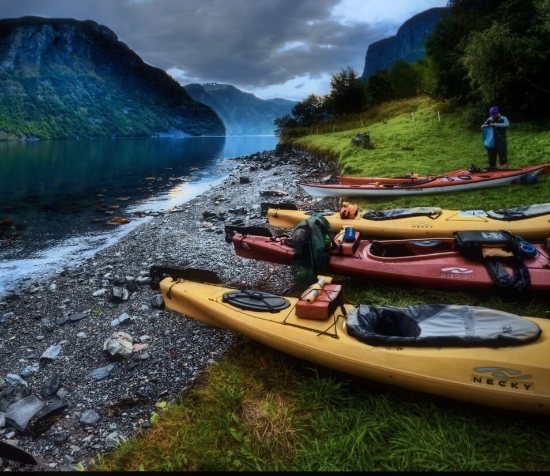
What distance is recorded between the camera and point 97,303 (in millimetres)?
6972

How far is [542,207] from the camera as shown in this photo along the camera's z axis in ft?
22.4

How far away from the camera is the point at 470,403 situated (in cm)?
336

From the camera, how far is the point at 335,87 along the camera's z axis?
116ft

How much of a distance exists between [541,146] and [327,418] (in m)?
14.7

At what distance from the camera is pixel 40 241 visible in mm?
11686

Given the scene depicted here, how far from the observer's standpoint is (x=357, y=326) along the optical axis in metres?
3.80

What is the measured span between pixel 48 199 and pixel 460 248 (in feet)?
69.4

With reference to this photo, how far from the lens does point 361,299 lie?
5.71 metres

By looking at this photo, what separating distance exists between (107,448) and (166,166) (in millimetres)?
35729

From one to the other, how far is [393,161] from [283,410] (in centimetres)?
1374

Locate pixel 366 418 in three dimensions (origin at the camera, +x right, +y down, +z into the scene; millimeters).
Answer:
(1005, 1982, 3481)

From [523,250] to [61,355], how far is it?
7740mm

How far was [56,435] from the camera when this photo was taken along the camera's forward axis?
3896 millimetres

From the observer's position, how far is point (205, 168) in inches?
1369

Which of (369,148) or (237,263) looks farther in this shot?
(369,148)

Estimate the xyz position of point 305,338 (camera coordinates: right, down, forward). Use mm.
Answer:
(375, 1248, 3924)

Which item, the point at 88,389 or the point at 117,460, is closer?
the point at 117,460

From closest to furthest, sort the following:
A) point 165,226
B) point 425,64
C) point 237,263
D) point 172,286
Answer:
point 172,286 → point 237,263 → point 165,226 → point 425,64

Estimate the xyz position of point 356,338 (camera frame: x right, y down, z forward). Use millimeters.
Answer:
(955, 1187, 3733)

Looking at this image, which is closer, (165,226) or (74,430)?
(74,430)

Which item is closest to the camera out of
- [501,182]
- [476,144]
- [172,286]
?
[172,286]

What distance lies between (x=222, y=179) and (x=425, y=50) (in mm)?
17984
